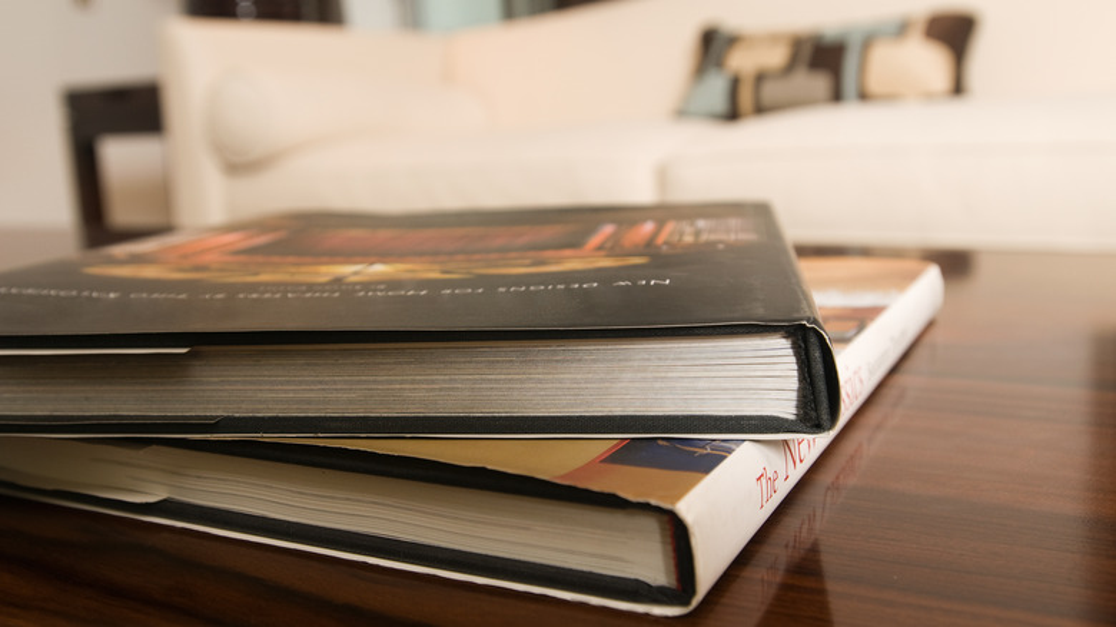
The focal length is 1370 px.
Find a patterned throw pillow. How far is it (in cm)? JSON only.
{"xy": [827, 65], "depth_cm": 241.5}
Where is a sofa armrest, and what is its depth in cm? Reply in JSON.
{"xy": [263, 55], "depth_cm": 254.3}
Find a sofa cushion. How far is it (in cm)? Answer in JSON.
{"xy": [470, 168], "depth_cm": 218.7}
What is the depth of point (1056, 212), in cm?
188.7
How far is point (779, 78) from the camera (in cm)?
245.3
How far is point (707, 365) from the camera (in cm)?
102.7
